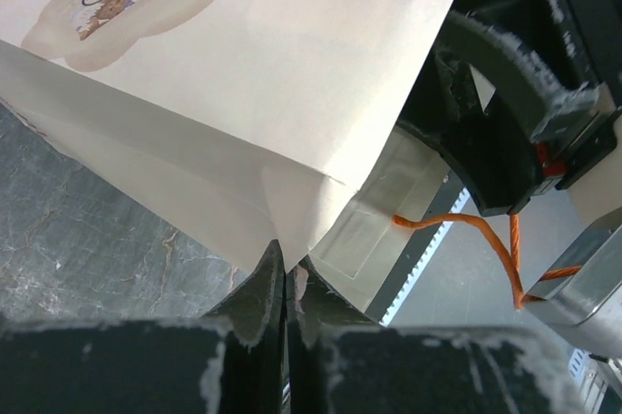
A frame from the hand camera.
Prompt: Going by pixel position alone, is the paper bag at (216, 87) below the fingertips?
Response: No.

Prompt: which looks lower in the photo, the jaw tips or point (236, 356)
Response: Point (236, 356).

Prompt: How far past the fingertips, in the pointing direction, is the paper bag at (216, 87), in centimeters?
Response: 0.6 centimeters.

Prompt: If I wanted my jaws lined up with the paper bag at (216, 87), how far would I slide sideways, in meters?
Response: 0.017 meters to the left.

